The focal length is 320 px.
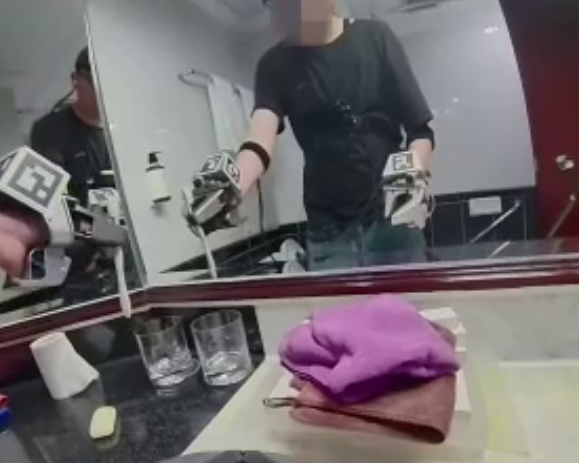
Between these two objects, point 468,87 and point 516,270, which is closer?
point 516,270

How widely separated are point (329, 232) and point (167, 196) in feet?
1.797

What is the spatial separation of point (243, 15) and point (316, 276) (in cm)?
194.8

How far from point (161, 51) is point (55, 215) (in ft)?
3.755

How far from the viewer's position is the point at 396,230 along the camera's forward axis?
3.284ft

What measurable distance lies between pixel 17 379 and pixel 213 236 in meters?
0.938

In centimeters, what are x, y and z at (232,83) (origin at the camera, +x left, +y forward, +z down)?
(27.4, 157.3, -76.8)

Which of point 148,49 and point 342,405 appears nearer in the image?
point 342,405

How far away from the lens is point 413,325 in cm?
30.1

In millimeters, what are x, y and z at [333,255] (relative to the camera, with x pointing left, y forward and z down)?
(-151, 1078, 81)

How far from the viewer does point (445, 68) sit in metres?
2.047

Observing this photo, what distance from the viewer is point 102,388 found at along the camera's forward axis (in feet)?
1.429

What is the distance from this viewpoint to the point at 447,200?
2.302m

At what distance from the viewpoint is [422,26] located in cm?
201.0

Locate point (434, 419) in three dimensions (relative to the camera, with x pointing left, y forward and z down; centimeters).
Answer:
(-11.3, 20.3, 13.6)

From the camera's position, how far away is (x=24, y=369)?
0.468 meters

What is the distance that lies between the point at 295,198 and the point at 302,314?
5.151 ft

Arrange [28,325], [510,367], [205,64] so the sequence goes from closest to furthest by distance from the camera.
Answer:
[510,367] < [28,325] < [205,64]

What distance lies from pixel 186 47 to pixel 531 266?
1.508 metres

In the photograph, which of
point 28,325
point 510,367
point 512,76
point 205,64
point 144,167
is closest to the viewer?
point 510,367

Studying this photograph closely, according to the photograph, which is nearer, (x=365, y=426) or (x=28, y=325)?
(x=365, y=426)

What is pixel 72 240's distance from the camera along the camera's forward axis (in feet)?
1.051

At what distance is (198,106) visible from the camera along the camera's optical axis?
1341mm
